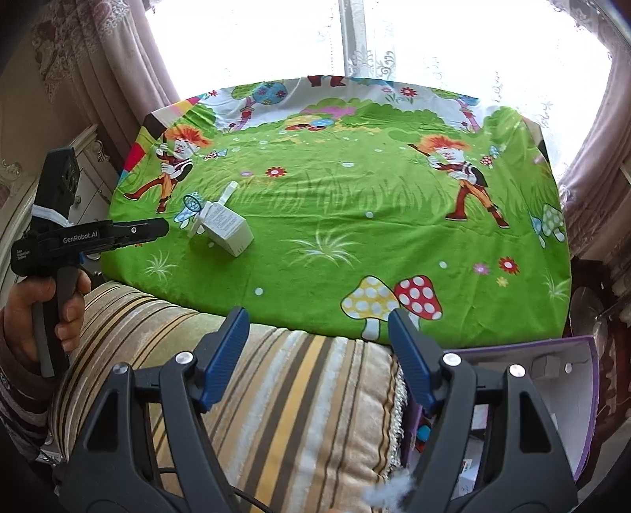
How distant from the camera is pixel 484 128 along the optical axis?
1.354 feet

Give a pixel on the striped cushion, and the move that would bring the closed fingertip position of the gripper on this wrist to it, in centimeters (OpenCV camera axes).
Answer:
[276, 395], offset (-3.4, 7.7, 2.7)

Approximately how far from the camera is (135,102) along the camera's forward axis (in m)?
0.462

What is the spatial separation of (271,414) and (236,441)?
0.035m

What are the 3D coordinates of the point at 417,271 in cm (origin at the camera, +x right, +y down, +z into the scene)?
(11.8, 3.2, 27.6)

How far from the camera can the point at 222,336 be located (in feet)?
0.288

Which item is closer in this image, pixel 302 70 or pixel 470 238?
pixel 470 238

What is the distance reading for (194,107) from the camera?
0.528m

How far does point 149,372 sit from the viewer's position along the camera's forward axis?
0.064 meters

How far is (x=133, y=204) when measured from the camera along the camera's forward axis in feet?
1.246

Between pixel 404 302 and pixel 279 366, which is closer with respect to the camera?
pixel 279 366

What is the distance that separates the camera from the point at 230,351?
88mm

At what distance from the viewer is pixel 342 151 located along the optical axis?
0.433m

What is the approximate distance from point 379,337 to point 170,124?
0.629 metres

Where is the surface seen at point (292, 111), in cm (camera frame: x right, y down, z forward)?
(-7.3, -35.4, 57.4)

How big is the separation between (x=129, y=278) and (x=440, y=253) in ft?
1.554

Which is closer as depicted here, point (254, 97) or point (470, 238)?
point (470, 238)

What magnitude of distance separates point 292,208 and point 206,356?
0.971 feet
